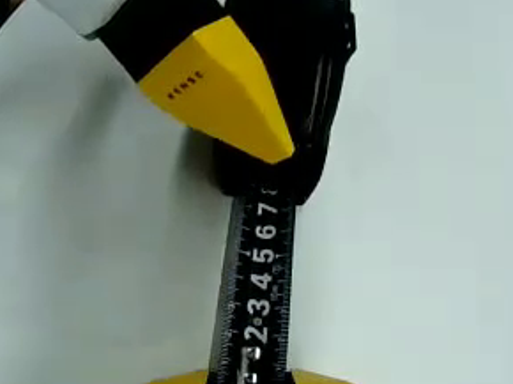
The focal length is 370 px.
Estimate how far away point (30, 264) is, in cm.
14.4
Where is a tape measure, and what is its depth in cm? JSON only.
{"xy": [252, 342], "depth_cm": 11.5}
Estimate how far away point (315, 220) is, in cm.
15.9
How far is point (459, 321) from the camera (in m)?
0.136
